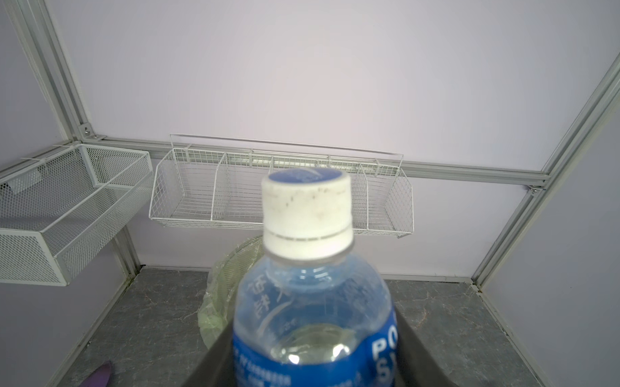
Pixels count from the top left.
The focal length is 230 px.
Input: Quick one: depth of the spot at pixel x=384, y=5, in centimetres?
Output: approximately 43.9 cm
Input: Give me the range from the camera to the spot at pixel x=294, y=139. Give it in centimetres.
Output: approximately 56.2 cm
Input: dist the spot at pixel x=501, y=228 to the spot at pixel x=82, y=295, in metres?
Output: approximately 1.218 m
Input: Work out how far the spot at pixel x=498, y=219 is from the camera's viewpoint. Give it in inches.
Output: approximately 28.5 in
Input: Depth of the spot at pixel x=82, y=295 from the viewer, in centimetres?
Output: approximately 57.7 cm
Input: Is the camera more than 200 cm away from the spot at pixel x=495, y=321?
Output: no
